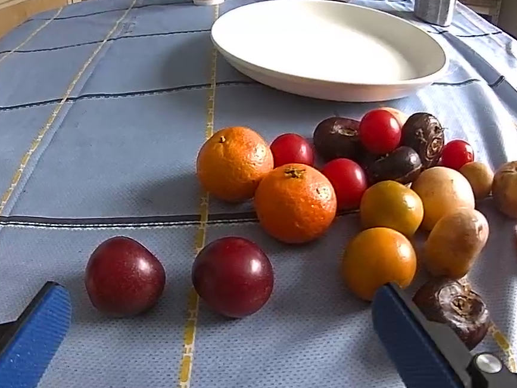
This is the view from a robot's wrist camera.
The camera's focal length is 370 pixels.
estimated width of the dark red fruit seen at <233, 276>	3.8 centimeters.
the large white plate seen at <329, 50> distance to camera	37.9 centimeters.
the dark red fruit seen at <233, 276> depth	16.0 centimeters.
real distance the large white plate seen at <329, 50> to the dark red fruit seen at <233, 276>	31.3 centimeters.
